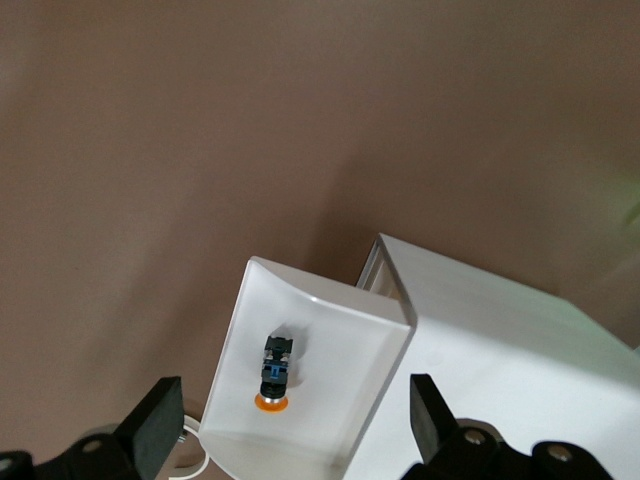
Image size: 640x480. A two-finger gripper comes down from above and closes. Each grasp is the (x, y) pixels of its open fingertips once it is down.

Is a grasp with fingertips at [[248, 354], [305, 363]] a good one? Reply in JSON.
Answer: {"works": true}

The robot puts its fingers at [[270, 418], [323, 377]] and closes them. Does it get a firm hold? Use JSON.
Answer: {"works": false, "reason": "slips"}

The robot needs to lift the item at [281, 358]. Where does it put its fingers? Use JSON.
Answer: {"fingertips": [[253, 367], [297, 374]]}

